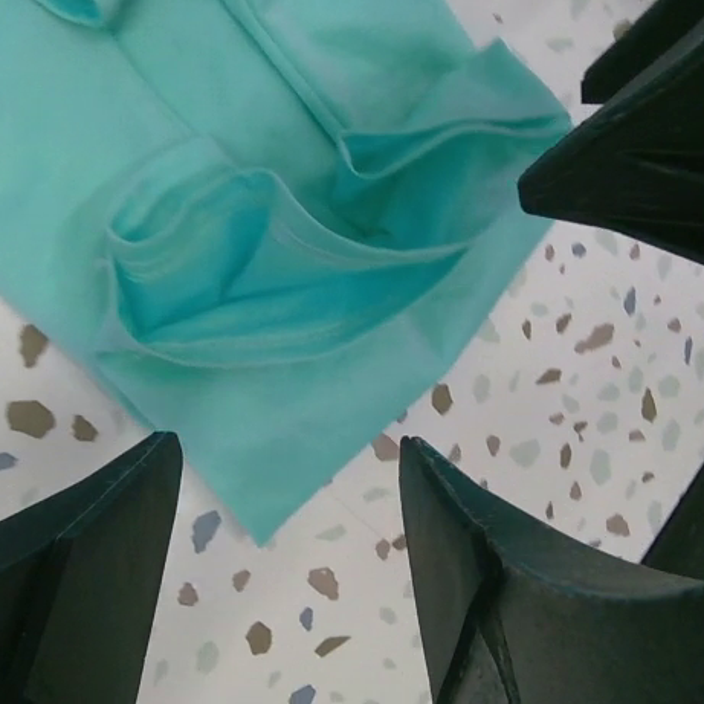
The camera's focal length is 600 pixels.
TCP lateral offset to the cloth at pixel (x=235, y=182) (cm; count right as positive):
-2
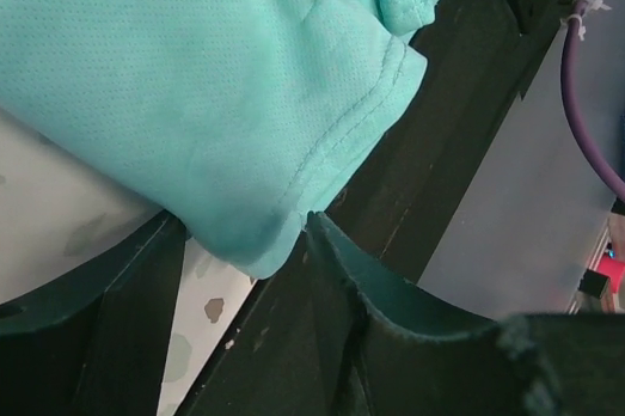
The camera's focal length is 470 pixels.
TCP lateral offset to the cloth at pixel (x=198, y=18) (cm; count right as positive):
-1
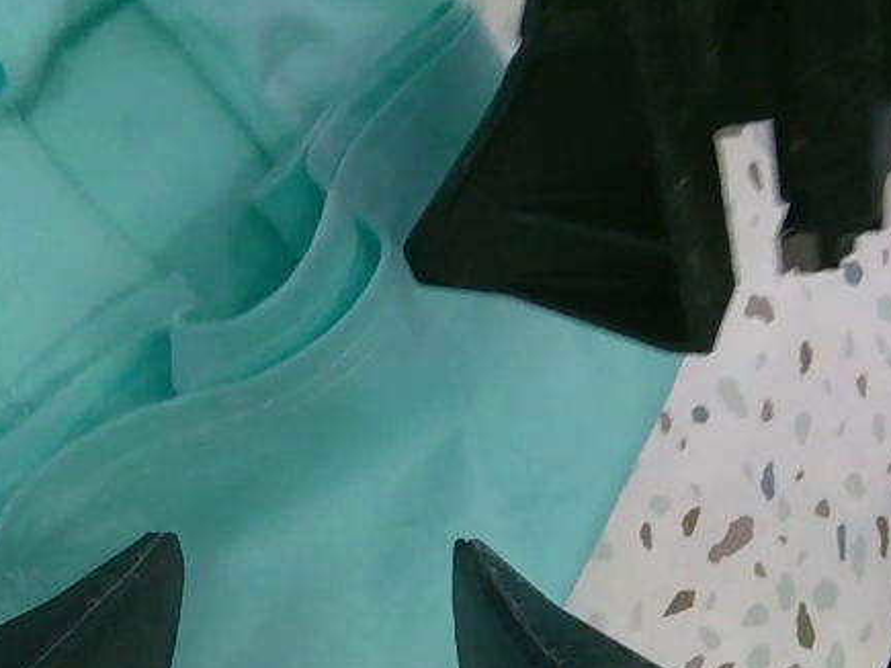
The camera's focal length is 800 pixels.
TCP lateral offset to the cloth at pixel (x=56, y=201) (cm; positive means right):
-7
